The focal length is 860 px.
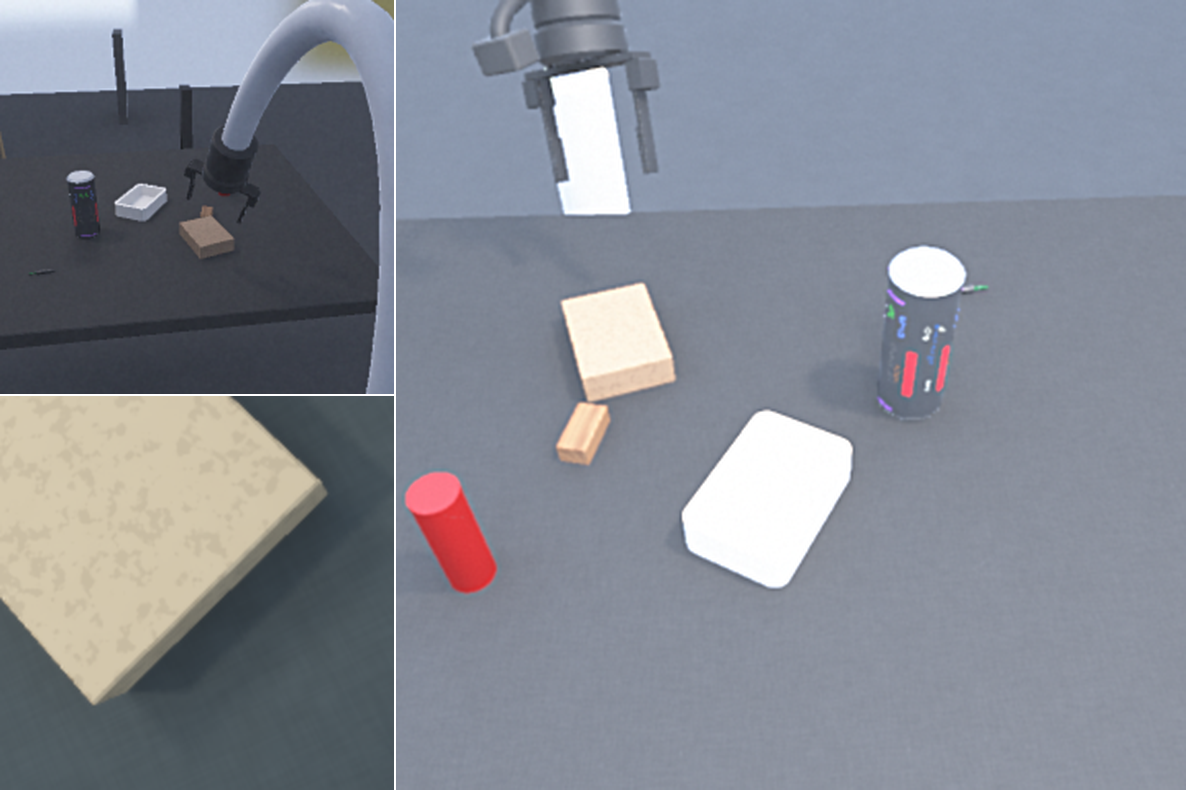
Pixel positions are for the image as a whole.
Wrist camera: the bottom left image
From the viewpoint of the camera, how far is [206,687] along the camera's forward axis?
22.5 cm

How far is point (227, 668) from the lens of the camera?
0.734 ft

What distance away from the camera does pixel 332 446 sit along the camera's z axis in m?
0.22

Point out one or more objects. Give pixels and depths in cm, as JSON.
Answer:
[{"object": "box", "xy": [77, 457], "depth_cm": 20.2}]

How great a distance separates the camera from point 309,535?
219 mm

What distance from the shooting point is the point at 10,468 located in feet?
0.67

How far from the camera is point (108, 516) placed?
0.20 metres
